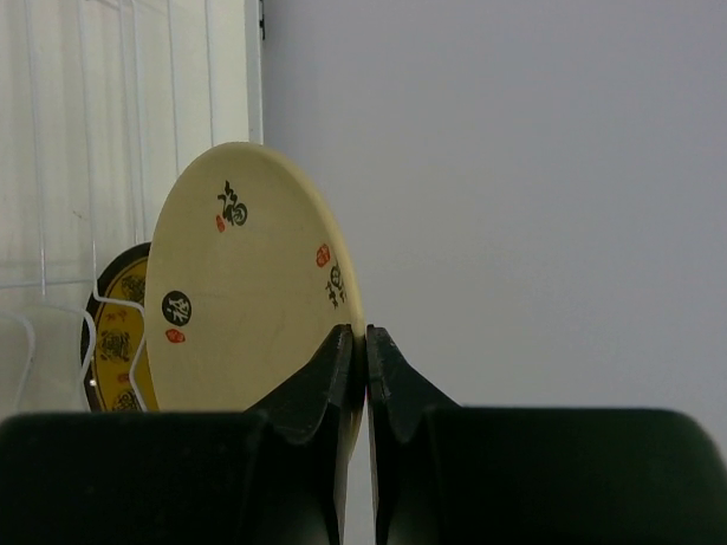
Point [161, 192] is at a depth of 36.0 cm.
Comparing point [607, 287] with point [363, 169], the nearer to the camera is point [607, 287].
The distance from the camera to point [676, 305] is 37.2 cm.
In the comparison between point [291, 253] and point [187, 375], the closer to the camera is point [291, 253].
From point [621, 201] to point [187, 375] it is 35.6 cm.
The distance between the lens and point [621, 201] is 38.4 cm.
